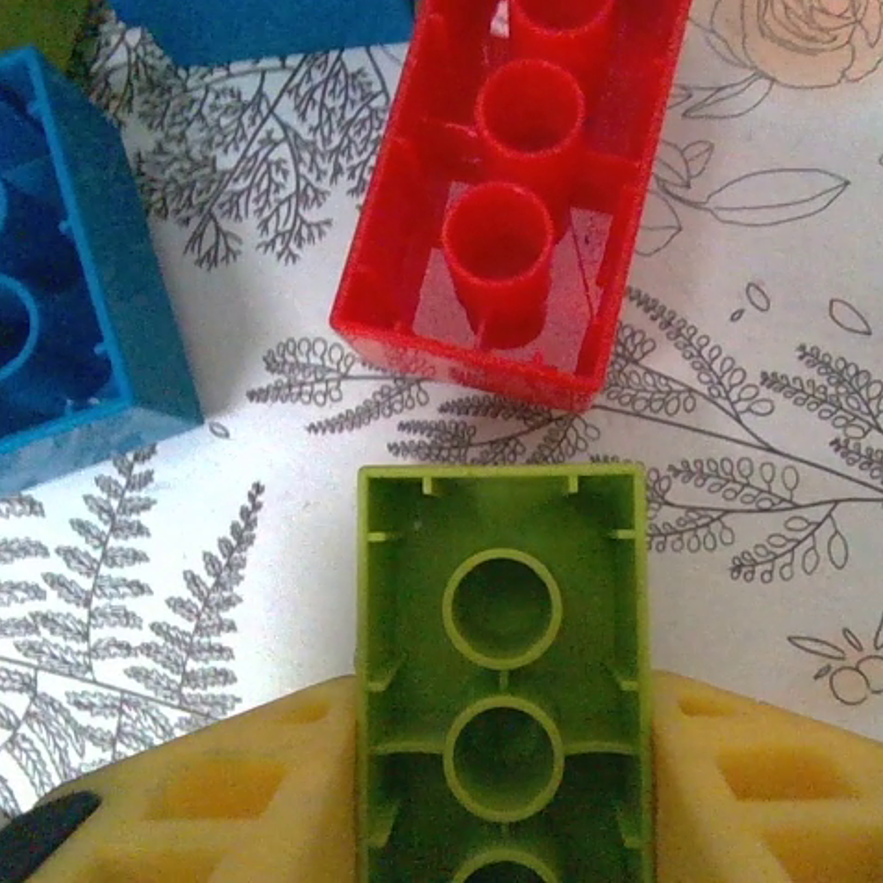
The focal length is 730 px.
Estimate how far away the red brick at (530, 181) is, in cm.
8.5
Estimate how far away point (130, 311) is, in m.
0.090
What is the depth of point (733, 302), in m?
0.104
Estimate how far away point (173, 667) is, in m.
0.102
